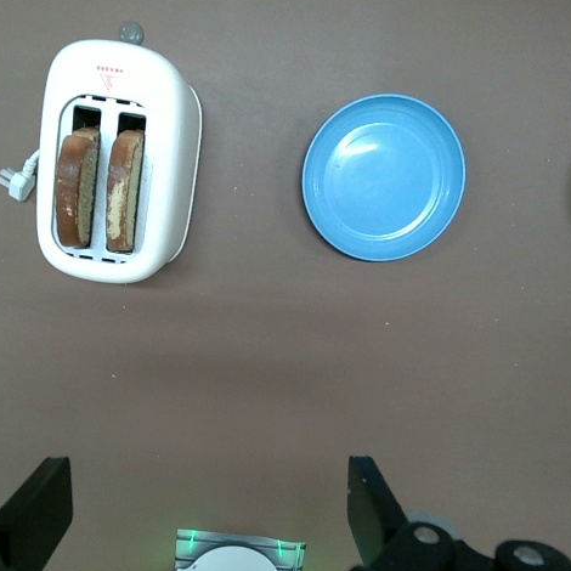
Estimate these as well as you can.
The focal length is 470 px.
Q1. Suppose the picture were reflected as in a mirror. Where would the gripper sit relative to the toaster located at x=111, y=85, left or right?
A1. Left

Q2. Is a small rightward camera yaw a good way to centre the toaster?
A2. No

